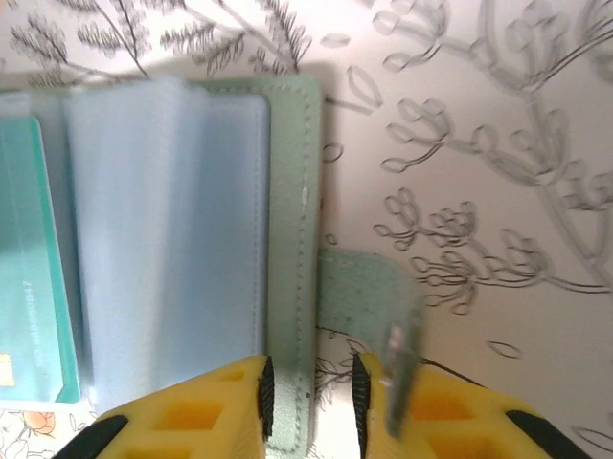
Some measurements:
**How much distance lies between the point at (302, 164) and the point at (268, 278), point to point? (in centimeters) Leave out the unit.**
3.1

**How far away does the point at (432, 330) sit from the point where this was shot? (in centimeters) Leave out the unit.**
9.1

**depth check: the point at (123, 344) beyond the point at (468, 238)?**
Yes

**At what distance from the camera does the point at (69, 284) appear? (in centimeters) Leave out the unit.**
11.3

